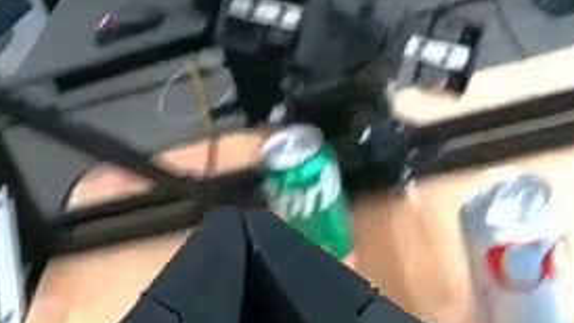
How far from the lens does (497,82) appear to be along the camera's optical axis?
0.83 meters

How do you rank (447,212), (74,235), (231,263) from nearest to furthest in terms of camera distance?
1. (231,263)
2. (447,212)
3. (74,235)

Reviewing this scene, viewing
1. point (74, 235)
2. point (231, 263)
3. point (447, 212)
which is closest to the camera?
point (231, 263)

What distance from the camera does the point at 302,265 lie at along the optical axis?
0.09 metres

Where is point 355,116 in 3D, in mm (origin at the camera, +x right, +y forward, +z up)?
(65, 705, 46)

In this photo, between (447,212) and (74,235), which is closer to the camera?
(447,212)

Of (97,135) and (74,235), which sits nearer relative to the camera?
(97,135)

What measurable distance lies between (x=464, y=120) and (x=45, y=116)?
44.2cm

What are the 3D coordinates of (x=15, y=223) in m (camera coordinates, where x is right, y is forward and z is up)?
(-0.302, 0.726, -0.069)

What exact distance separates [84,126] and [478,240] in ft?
1.34

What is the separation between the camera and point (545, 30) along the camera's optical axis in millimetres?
2613

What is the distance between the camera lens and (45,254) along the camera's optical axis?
2.498 ft

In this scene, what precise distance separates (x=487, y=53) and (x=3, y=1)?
228.2 cm

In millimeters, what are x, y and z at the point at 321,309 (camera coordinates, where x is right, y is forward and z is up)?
(3, 74, -15)

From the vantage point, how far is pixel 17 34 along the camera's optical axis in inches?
121.39

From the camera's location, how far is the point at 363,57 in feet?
1.42

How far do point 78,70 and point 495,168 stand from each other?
27.59 inches

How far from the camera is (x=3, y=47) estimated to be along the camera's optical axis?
3.02 meters

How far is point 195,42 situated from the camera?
3.623 feet

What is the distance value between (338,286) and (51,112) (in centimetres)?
65.5

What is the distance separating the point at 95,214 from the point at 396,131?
0.36 meters

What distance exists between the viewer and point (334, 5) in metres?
0.45
